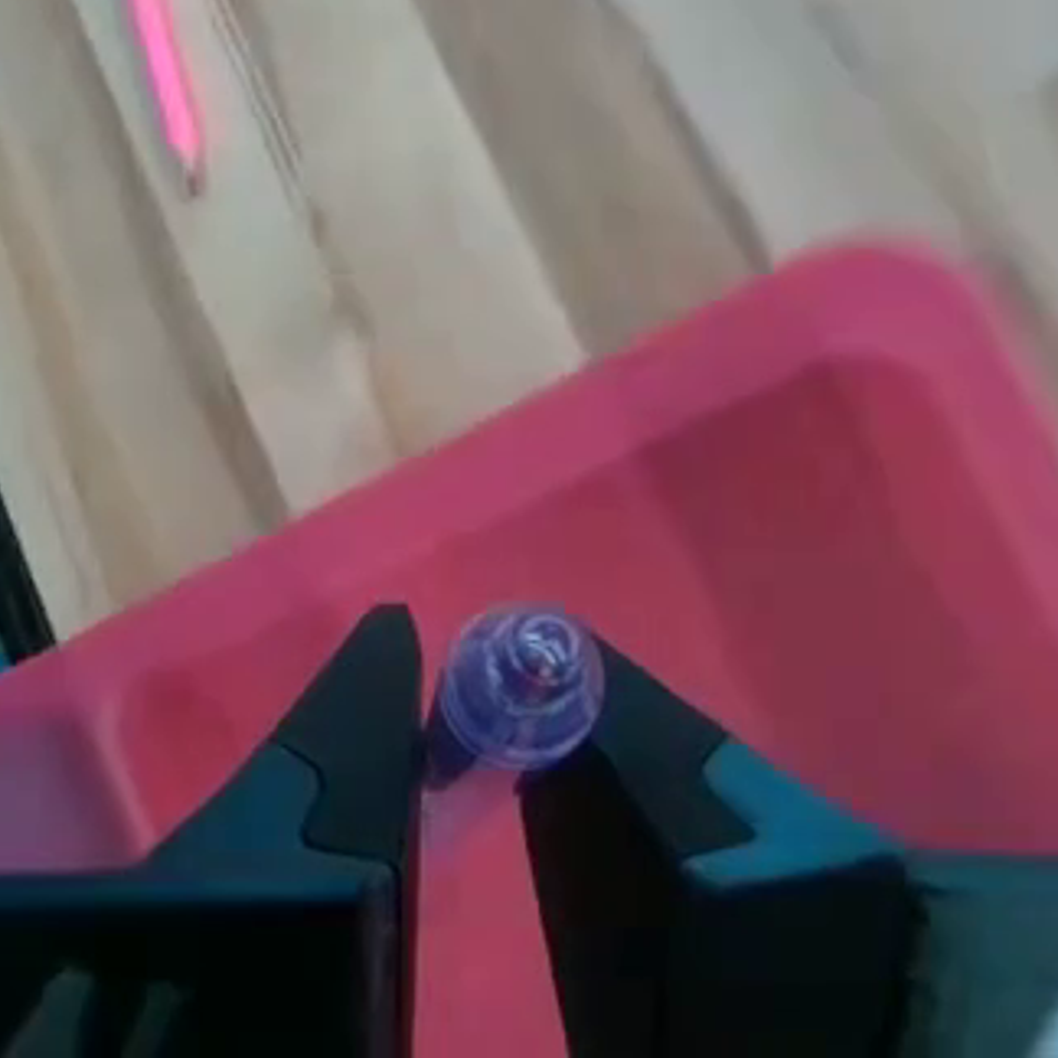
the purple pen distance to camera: 8 centimetres
